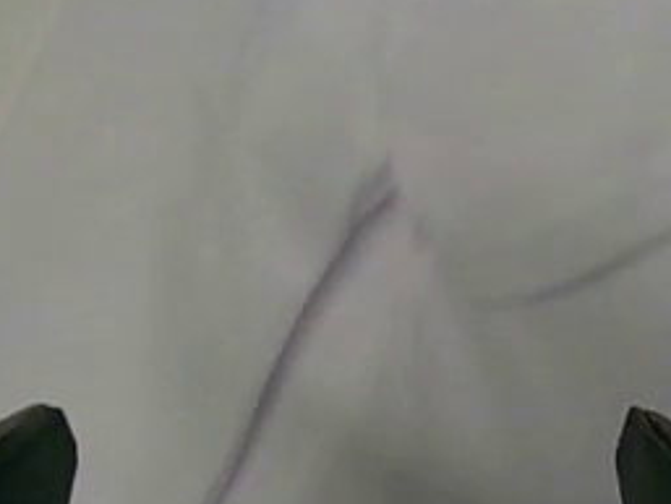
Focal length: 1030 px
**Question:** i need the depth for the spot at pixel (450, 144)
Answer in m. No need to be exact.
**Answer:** about 0.25 metres

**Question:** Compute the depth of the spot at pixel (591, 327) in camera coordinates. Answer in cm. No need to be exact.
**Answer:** about 24 centimetres

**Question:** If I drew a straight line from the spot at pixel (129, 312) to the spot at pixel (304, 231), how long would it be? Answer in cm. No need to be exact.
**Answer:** about 6 centimetres

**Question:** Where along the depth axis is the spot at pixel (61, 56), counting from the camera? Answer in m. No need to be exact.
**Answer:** about 0.28 metres

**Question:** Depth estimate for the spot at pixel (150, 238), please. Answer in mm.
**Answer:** about 279 millimetres

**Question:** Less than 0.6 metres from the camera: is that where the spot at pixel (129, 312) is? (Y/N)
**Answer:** Y

